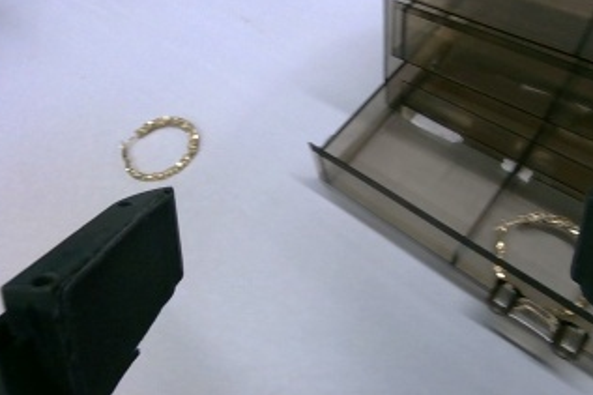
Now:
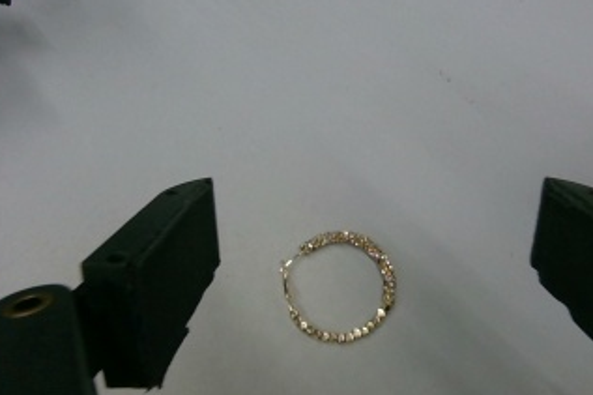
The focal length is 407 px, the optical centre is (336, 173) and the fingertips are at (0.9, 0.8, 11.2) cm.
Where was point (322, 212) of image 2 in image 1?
[153, 112]
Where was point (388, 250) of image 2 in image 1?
[196, 125]
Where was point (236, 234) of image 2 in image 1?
[93, 135]
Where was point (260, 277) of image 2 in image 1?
[108, 155]
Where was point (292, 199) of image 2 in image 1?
[133, 108]
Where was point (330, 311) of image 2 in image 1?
[153, 164]
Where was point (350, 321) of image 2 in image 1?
[167, 166]
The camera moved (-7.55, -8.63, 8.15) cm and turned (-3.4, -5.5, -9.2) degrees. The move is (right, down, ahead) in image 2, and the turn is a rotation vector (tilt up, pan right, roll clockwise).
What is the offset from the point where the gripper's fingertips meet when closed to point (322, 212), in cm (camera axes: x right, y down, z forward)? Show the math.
In image 1: (153, 112)
Lens distortion: small
Corrected for the turn = (153, 112) rotated by (3.4, 5.5, 9.2) degrees = (210, 65)
Shift in y = 65 − 212 = -147 px
Pixels from centre = 65 − 173 = -108 px
Depth = (focal length × move down − pixels from centre × move ahead) / shift = (407 × (-8.63) − (-108) × 8.15) / (-147) = (-3512.41 − (-880.2)) / (-147) = -2632.21 / (-147) = 17.9 cm
Right of the camera = (x − centre x) × depth / focal length = (322 − 336) × 17.9 / 407 = -0.6 cm
Down from the camera = (y − centre y) × depth / focal length = (212 − 173) × 17.9 / 407 = 1.7 cm
Offset = (right, down, depth) − fingertips = (-0.6, 1.7, 17.9) − (0.9, 0.8, 11.2) = (-1.5, 0.9, 6.7) cm
Between the fingers? no
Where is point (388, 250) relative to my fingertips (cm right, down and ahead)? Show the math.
In image 1: (196, 125)
Lens distortion: small
Corrected for the turn = (196, 125) rotated by (3.4, 5.5, 9.2) degrees = (248, 84)
Shift in y = 84 − 250 = -166 px
Pixels from centre = 84 − 173 = -89 px
Depth = (focal length × move down − pixels from centre × move ahead) / shift = (407 × (-8.63) − (-89) × 8.15) / (-166) = (-3512.41 − (-725.35)) / (-166) = -2787.06 / (-166) = 16.8 cm
Right of the camera = (x − centre x) × depth / focal length = (388 − 336) × 16.8 / 407 = 2.1 cm
Down from the camera = (y − centre y) × depth / focal length = (250 − 173) × 16.8 / 407 = 3.2 cm
Offset = (right, down, depth) − fingertips = (2.1, 3.2, 16.8) − (0.9, 0.8, 11.2) = (1.2, 2.4, 5.6) cm
Between the fingers? no
